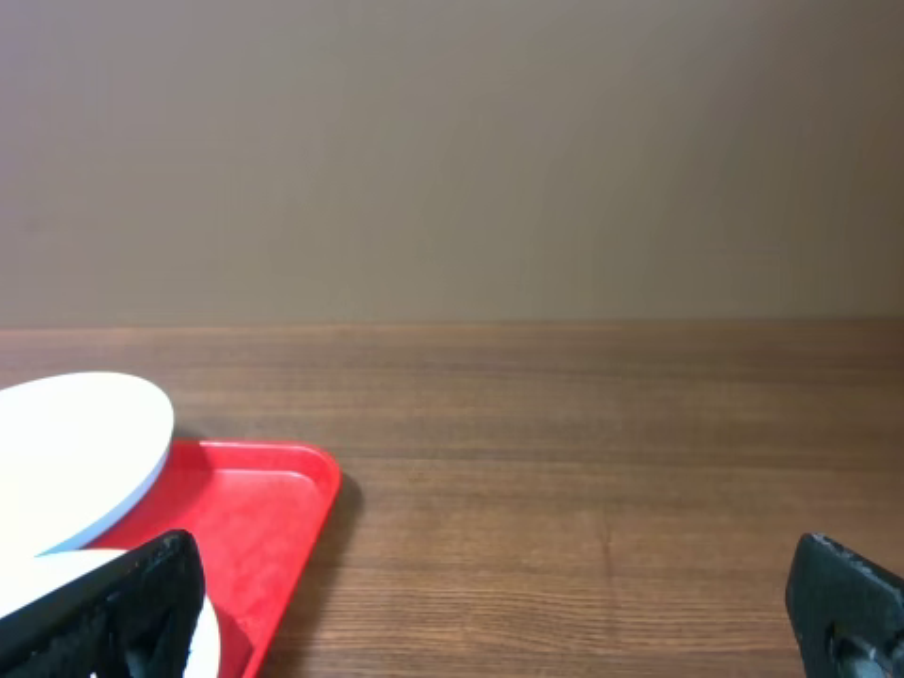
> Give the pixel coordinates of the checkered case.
This photo doesn't show any checkered case.
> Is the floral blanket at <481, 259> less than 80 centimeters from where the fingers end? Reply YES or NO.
There isn't a floral blanket in this view.
